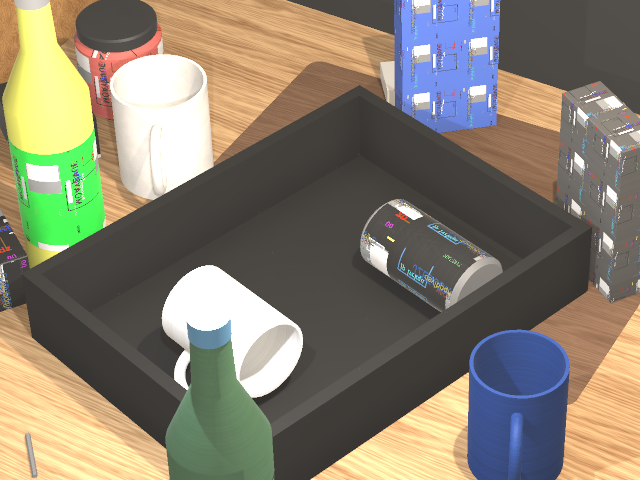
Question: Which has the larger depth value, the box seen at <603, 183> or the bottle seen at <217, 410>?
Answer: box

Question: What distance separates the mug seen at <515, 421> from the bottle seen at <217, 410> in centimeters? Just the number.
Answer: 28

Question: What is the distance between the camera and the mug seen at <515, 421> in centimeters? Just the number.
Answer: 158

